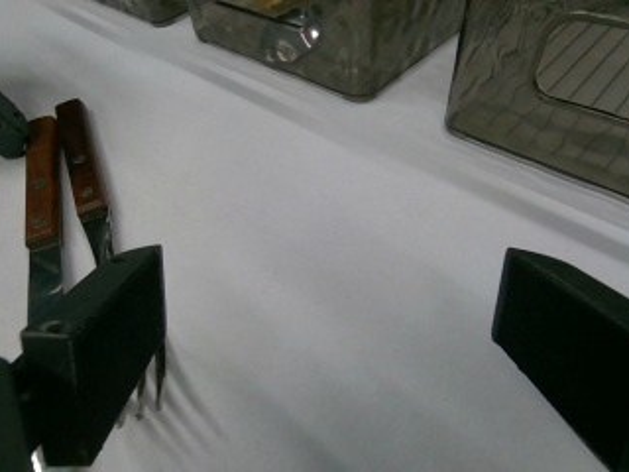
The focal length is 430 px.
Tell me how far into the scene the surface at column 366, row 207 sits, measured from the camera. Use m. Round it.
0.18 meters
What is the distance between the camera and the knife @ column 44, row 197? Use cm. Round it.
18 centimeters
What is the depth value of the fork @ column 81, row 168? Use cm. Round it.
19 centimeters
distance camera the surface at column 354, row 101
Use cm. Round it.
23 centimeters
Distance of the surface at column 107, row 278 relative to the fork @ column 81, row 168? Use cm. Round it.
14 centimeters
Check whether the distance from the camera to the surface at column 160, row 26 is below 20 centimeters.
no
